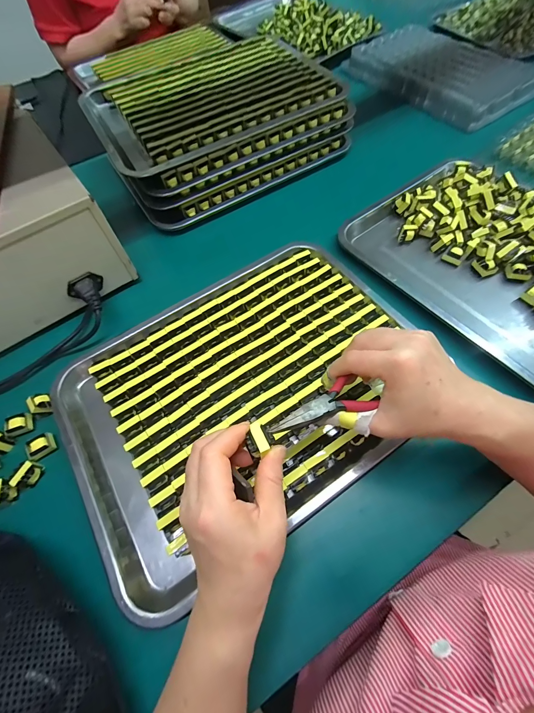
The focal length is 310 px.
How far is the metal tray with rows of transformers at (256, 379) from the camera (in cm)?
34.8
